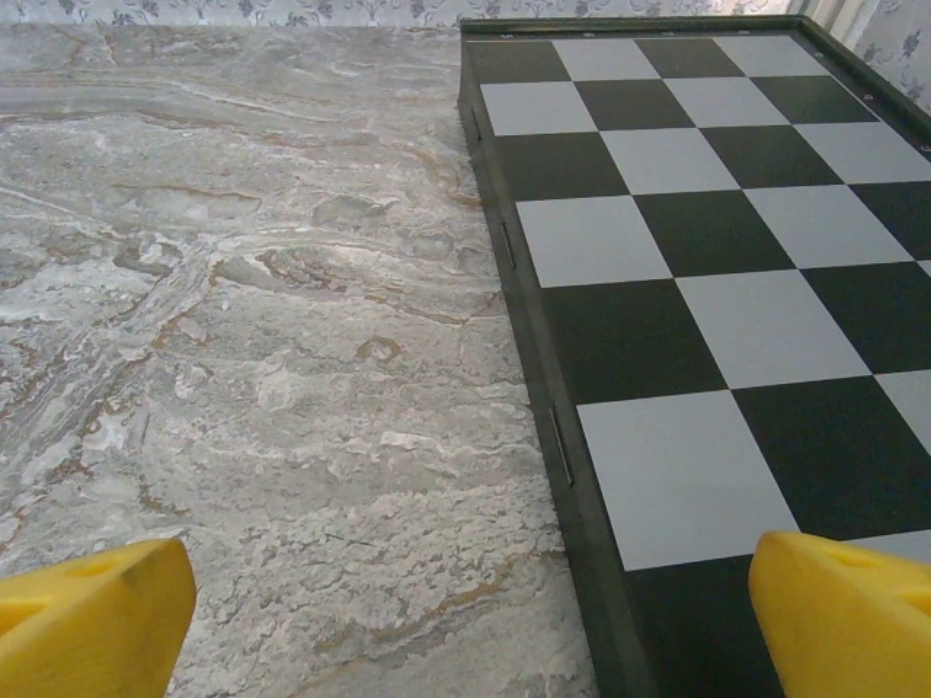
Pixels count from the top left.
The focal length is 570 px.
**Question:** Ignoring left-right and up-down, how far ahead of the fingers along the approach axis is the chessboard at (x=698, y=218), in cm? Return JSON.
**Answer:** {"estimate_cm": 11.5}

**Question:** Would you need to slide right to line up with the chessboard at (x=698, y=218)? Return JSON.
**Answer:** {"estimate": true}

